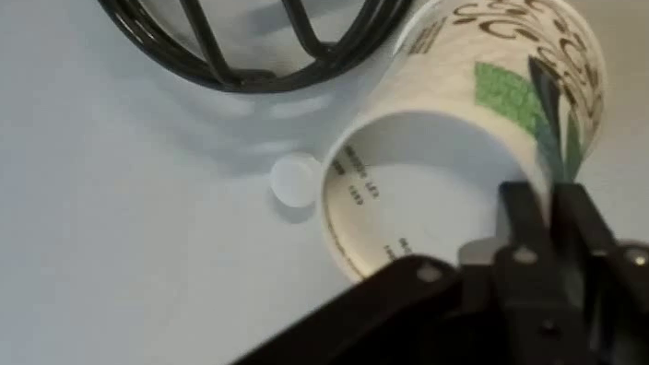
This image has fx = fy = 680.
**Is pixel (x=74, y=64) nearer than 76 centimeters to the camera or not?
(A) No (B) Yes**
B

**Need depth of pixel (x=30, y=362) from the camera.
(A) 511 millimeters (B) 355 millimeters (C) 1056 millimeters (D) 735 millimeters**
A

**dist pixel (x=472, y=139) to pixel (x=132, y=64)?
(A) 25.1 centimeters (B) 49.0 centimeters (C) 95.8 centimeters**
A

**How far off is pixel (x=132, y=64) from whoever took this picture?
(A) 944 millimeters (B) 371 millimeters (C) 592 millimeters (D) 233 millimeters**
B

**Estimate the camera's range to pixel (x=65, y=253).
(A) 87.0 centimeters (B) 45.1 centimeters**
B

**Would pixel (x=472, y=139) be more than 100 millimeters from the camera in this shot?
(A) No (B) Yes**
B

